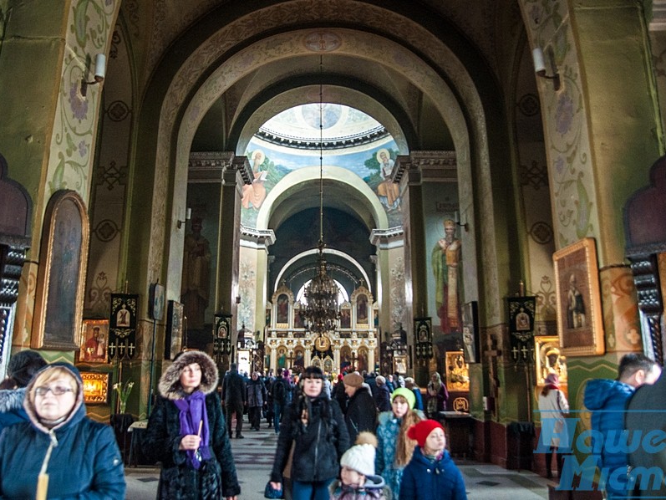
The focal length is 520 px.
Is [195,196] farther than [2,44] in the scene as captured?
Yes

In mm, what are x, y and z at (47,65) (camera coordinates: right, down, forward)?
(-2685, -1731, 4837)

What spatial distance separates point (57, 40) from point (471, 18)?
23.8 feet

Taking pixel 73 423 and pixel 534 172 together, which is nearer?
pixel 73 423

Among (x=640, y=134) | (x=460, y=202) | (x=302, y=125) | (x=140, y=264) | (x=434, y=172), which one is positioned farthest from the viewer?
(x=302, y=125)

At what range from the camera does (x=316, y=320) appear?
22442 mm

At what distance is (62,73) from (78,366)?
17.3ft

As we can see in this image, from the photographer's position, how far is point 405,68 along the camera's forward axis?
10827mm

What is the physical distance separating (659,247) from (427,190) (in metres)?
9.52

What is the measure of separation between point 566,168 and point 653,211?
110 cm

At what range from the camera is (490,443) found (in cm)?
881

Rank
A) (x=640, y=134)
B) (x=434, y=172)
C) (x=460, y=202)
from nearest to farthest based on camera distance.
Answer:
(x=640, y=134), (x=460, y=202), (x=434, y=172)

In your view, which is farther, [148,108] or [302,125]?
[302,125]

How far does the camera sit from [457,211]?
492 inches

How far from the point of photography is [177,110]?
9.81 m

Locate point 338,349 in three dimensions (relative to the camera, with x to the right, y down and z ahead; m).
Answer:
(0.34, 6.95, 36.64)

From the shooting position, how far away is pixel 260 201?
25953mm

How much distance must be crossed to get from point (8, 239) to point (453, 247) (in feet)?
32.5

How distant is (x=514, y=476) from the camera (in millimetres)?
7457

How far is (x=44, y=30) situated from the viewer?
494 centimetres

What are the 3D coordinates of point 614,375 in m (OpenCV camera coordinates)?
(2.32, 1.04, 4.36)

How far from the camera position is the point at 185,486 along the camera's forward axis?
3.18 m

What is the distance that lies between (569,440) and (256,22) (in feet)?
29.2
